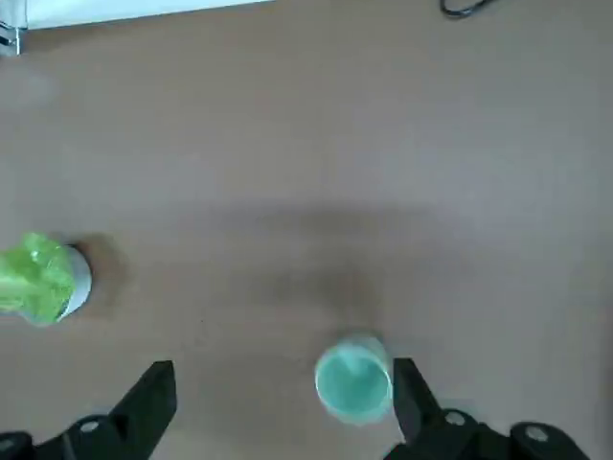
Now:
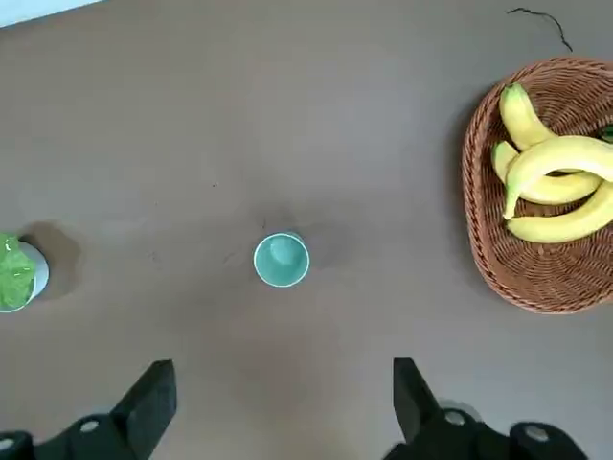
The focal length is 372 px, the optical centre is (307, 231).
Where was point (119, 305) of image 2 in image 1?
[150, 347]
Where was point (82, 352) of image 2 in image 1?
[101, 384]
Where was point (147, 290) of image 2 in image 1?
[183, 342]
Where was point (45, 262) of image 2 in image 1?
[89, 276]
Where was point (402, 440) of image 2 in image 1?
on the gripper
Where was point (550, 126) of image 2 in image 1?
out of view
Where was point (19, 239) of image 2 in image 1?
[71, 244]
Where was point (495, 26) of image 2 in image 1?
out of view
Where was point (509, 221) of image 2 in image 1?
out of view
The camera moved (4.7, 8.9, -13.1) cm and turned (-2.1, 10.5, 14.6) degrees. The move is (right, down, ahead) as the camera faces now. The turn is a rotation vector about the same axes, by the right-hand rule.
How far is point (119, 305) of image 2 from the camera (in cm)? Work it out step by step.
Match in image 1: (150, 347)
Lens distortion: small
Without the rotation = (150, 347) rotated by (2.1, -10.5, -14.6) degrees = (103, 390)
Disparity in y = 390 - 305 = 85 px
Pixels from centre = 390 - 231 = 159 px
Depth = (focal length * move down - pixels from centre * move ahead) / disparity = (372 * 8.9 - 159 * (-13.1)) / 85 = (3310.8 - (-2082.9)) / 85 = 5393.7 / 85 = 63.5 cm
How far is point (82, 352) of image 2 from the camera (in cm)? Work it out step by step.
Match in image 1: (101, 384)
Lens distortion: small
Without the rotation = (101, 384) rotated by (2.1, -10.5, -14.6) degrees = (58, 446)
Disparity in y = 446 - 352 = 94 px
Pixels from centre = 446 - 231 = 215 px
Depth = (focal length * move down - pixels from centre * move ahead) / disparity = (372 * 8.9 - 215 * (-13.1)) / 94 = (3310.8 - (-2816.5)) / 94 = 6127.3 / 94 = 65.2 cm
